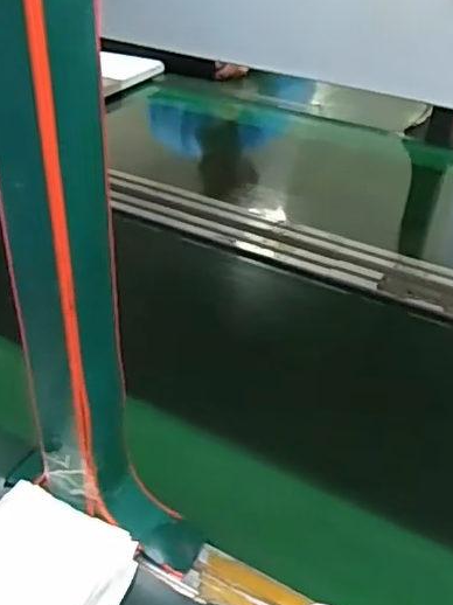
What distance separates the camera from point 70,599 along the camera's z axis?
1.422 ft

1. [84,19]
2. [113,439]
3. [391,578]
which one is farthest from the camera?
[391,578]

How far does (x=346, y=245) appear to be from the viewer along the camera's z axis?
895 mm

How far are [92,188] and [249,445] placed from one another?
1.630ft

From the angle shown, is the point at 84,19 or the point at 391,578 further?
the point at 391,578

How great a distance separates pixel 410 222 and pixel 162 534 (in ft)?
3.116

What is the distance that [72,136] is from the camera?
0.341m

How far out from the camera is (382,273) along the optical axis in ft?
2.750

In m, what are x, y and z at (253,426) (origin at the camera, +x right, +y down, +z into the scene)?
(0.032, 0.149, 0.797)

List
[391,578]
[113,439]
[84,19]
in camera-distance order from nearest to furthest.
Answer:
[84,19] < [113,439] < [391,578]

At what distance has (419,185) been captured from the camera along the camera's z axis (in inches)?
50.22

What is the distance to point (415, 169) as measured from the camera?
1.265m

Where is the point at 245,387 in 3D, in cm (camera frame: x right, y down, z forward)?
(2.2, 10.1, 79.5)

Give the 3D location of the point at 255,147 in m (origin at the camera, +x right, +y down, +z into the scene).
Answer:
(0.074, -0.404, 1.826)

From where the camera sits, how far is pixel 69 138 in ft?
1.115

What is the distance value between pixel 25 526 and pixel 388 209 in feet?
3.283

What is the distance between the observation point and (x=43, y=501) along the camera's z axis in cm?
49.4

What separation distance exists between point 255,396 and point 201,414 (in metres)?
0.067

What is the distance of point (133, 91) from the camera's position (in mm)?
1434

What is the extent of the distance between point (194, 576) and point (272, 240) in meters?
0.502

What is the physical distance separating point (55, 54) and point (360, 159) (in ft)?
3.494
